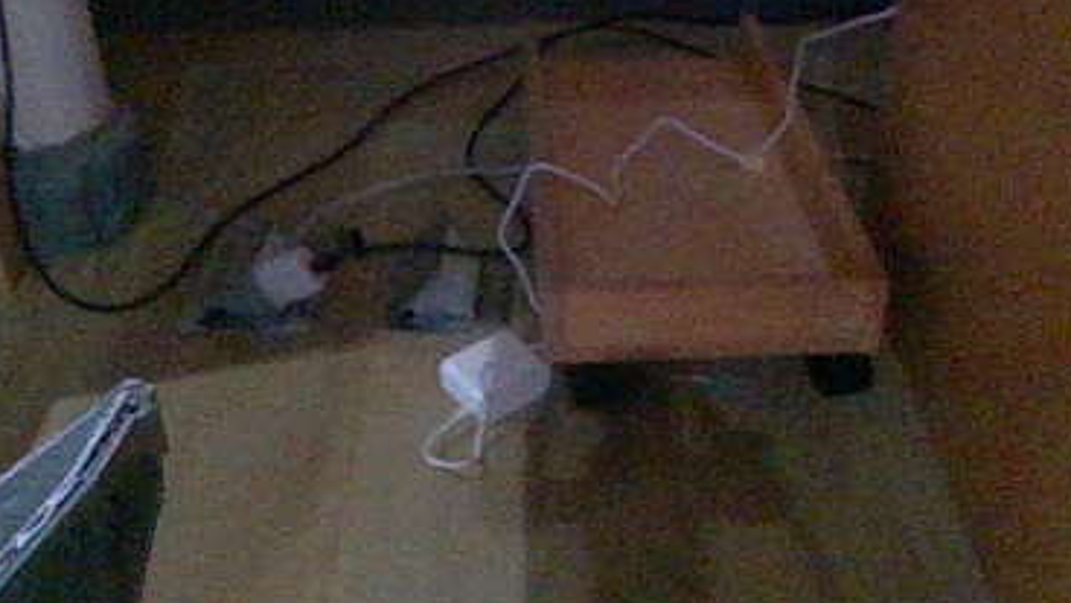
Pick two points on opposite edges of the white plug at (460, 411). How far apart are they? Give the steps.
True span ≈ 11.8 cm
Edges: (423, 451), (528, 341)
Span in pixels = √((528 − 423)² + (451 − 341)²) = 152 px
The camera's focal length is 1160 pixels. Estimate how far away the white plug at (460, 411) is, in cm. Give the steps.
Depth = focal length × true span / span in pixels = 1160 × 11.8 / 152 = 90.1 cm
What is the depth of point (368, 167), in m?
1.151
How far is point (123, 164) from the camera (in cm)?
103.9
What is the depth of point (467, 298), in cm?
96.6
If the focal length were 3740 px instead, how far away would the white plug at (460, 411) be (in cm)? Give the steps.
Depth = focal length × true span / span in pixels = 3740 × 11.8 / 152 = 290.3 cm
